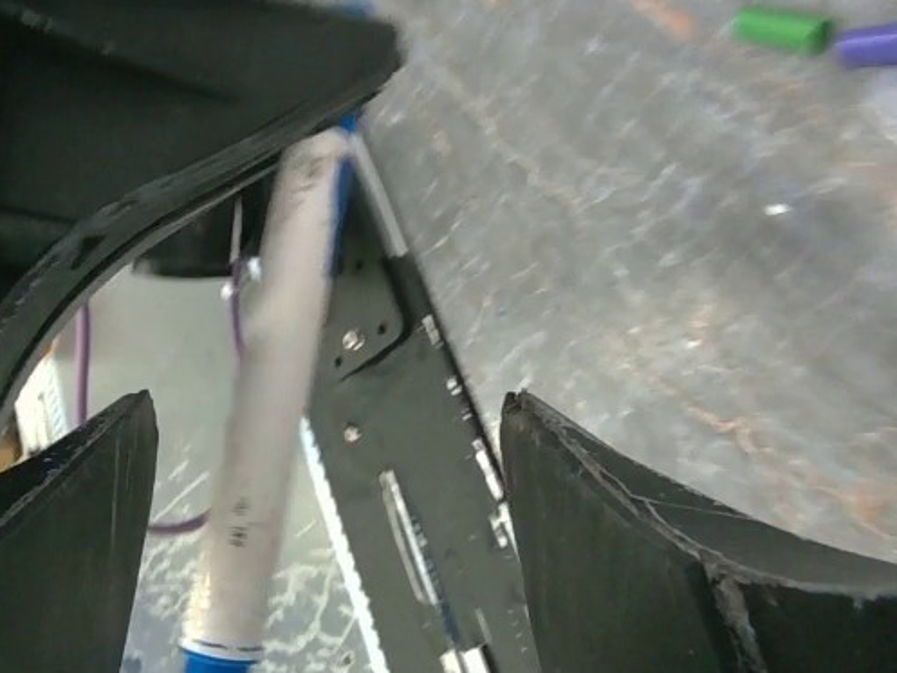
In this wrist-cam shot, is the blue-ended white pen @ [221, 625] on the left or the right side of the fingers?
left
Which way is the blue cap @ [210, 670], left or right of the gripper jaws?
left
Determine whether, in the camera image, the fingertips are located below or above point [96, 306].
below
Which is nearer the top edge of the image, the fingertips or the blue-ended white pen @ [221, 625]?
the fingertips
